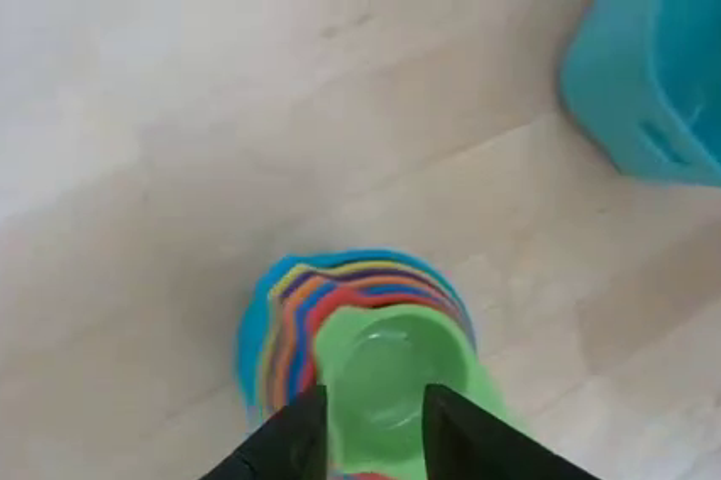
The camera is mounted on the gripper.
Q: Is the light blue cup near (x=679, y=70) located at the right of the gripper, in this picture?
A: Yes.
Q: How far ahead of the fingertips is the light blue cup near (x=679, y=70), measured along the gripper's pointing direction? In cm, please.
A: Approximately 22.0 cm.
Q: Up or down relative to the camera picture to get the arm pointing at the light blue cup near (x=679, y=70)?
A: Up.
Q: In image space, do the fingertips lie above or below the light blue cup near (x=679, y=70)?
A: Below.
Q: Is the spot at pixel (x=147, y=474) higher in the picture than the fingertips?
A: No.
